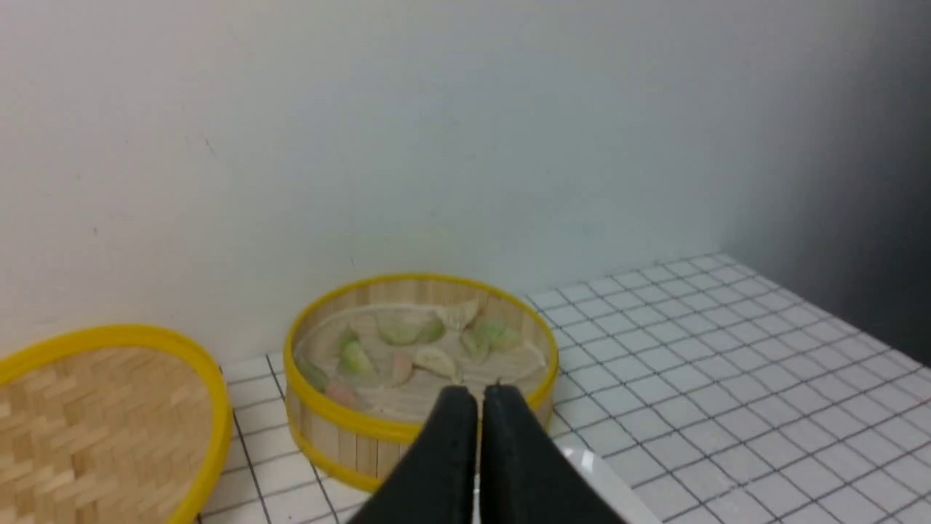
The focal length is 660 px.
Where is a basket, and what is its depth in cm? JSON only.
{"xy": [342, 447], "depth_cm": 54.4}
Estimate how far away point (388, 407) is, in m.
0.60
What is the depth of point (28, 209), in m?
0.53
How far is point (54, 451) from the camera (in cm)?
52.9
